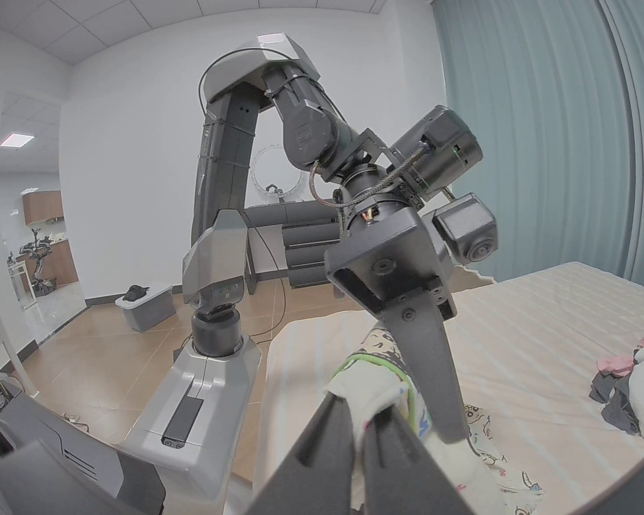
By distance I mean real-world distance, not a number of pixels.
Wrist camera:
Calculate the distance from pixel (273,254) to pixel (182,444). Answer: My estimate is 207 cm.
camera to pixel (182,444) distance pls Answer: Roughly 21 cm from the viewpoint.
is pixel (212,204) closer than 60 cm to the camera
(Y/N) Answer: Y
